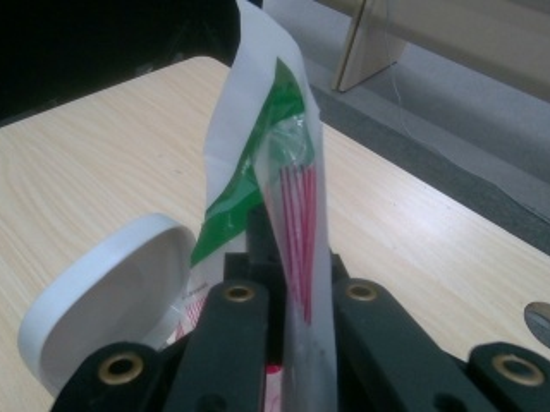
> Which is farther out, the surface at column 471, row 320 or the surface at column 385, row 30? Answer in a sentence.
Of the surface at column 471, row 320 and the surface at column 385, row 30, the one sitting further away is the surface at column 385, row 30.
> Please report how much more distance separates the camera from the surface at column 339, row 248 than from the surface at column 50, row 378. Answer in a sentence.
Subtracting the depth of the surface at column 50, row 378 from that of the surface at column 339, row 248 gives 25.3 cm.
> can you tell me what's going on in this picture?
a black robot gripper is around a white, green and red plastic packet over a light wood table, with a white rounded container lying next to it.
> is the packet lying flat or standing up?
it's standing upright between the gripper's fingers.
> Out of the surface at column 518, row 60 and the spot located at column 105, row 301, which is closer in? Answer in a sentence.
For the surface at column 518, row 60 versus the spot located at column 105, row 301, closer to the camera is the spot located at column 105, row 301.
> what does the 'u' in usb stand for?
universal
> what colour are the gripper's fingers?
black
